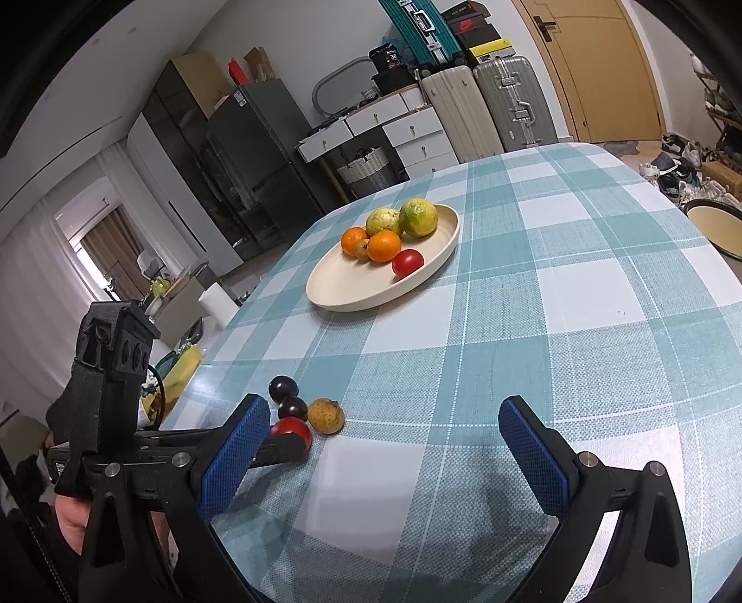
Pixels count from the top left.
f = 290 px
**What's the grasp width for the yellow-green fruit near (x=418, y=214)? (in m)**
Close to 0.046 m.

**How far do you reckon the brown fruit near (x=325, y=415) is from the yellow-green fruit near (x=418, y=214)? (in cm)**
About 24.7 cm, straight-line.

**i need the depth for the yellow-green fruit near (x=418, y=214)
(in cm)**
I'd estimate 32.2 cm.

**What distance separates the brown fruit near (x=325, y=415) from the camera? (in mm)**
Somewhere near 195 mm.

